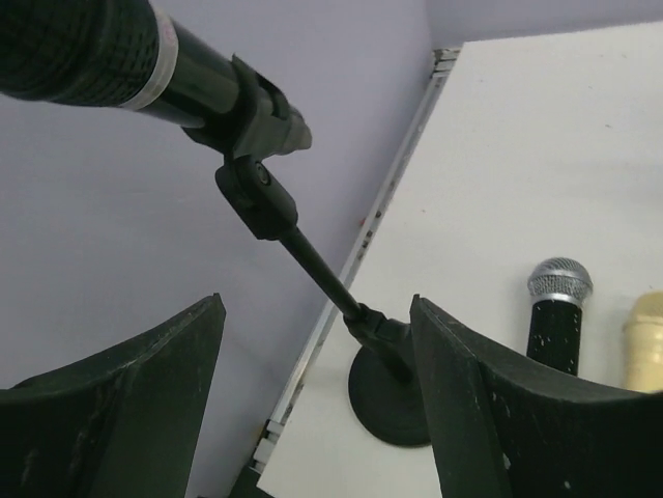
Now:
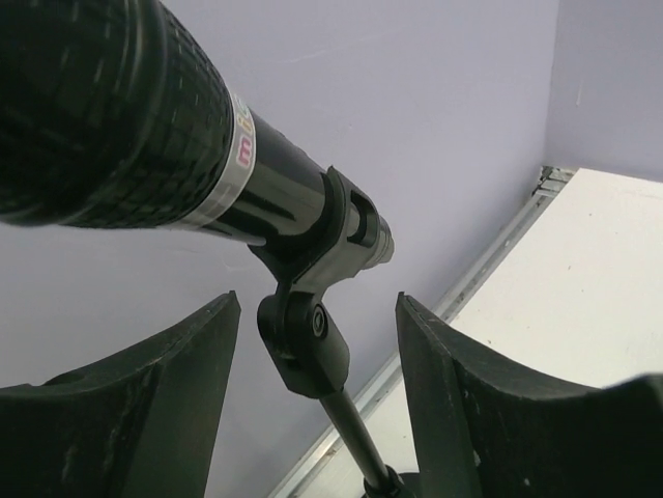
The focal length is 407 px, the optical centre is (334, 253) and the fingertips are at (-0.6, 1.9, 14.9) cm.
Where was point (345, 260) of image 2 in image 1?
[269, 131]
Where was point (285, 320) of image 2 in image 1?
[237, 176]
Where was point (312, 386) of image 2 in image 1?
[271, 225]
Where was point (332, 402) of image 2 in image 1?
[290, 241]
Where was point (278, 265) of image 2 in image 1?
[218, 142]
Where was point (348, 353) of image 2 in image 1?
[296, 203]
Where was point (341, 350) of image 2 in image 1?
[289, 198]
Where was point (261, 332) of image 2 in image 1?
[222, 191]
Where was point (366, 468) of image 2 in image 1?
[339, 306]
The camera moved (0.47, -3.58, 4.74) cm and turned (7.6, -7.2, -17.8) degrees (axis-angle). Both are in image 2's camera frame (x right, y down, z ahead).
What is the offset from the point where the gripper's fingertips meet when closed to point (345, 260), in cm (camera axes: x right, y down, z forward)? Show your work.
In image 1: (269, 131)
Lens distortion: small
Without the rotation = (269, 131) rotated by (-7.6, 7.2, 17.8) degrees = (352, 182)
Disparity in y = 182 - 260 = -78 px
Pixels from centre = 182 - 253 = -71 px
Depth = (focal length · move down - pixels from centre · move ahead) / disparity = (407 · (-3.58) - (-71) · 4.74) / (-78) = (-1457.06 - (-336.54)) / (-78) = -1120.52 / (-78) = 14.4 cm
Right of the camera = (x - centre x) · depth / focal length = (345 - 334) · 14.4 / 407 = 0.4 cm
Down from the camera = (y - centre y) · depth / focal length = (260 - 253) · 14.4 / 407 = 0.2 cm
From the fingertips = (right, down, depth) - fingertips = (0.4, 0.2, 14.4) - (-0.6, 1.9, 14.9) = (1.0, -1.7, -0.5) cm
If I closed now, would that point be between the fingertips? maybe
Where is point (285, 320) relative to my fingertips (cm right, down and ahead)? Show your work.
In image 1: (237, 176)
Lens distortion: small
Without the rotation = (237, 176) rotated by (-7.6, 7.2, 17.8) degrees = (309, 214)
Disparity in y = 214 - 320 = -106 px
Pixels from centre = 214 - 253 = -39 px
Depth = (focal length · move down - pixels from centre · move ahead) / disparity = (407 · (-3.58) - (-39) · 4.74) / (-106) = (-1457.06 - (-184.86)) / (-106) = -1272.2 / (-106) = 12.0 cm
Right of the camera = (x - centre x) · depth / focal length = (285 - 334) · 12.0 / 407 = -1.4 cm
Down from the camera = (y - centre y) · depth / focal length = (320 - 253) · 12.0 / 407 = 2.0 cm
From the fingertips = (right, down, depth) - fingertips = (-1.4, 2.0, 12.0) - (-0.6, 1.9, 14.9) = (-0.8, 0.1, -2.9) cm
If I closed now, would that point be between the fingertips? no
